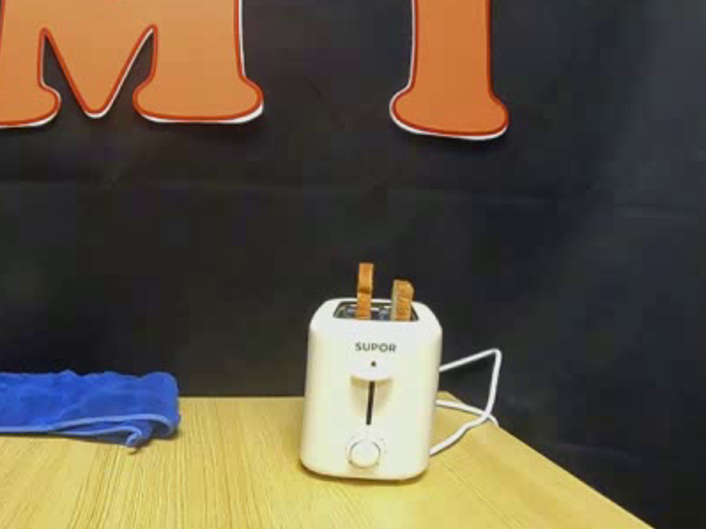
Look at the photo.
[request] need distance the wooden table at (190, 483) to the white toaster at (370, 409)
(Unit: inches)
[reply] Roughly 7.2 inches.
[request] need distance the folded blue towel at (39, 404) to the spot at pixel (643, 214)
(Unit: inches)
[reply] Roughly 33.2 inches.
[request] need distance the spot at pixel (329, 250) to the spot at pixel (581, 276)
(Unit: inches)
[reply] Roughly 14.9 inches.
[request] need distance the spot at pixel (414, 25) to the spot at pixel (354, 85)
(Unit: inches)
[reply] Roughly 5.3 inches.
[request] need distance the spot at pixel (275, 407) to the spot at pixel (285, 253)
(Unit: inches)
[reply] Roughly 9.0 inches.
